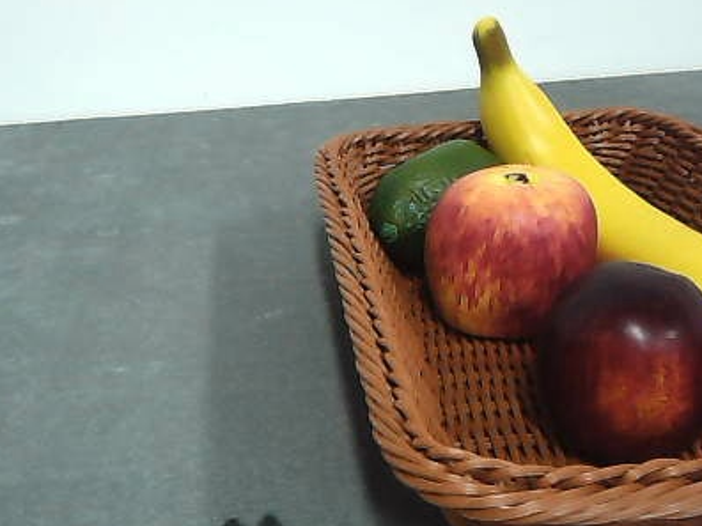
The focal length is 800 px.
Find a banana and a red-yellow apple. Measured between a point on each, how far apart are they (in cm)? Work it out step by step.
Banana: at (525, 126), depth ≈ 39.2 cm
Red-yellow apple: at (513, 227), depth ≈ 31.6 cm
Gap in the image plane ≈ 6.8 cm
Depth gap = 39.2 - 31.6 = 7.6 cm
Distance = √(gap in the image plane² + depth gap²) = √(6.8² + 7.6²) = 10.2 cm
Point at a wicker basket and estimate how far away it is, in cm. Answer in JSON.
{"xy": [454, 463], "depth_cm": 21.3}
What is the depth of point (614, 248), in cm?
35.0
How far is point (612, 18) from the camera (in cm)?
67.4
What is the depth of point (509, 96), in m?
0.397
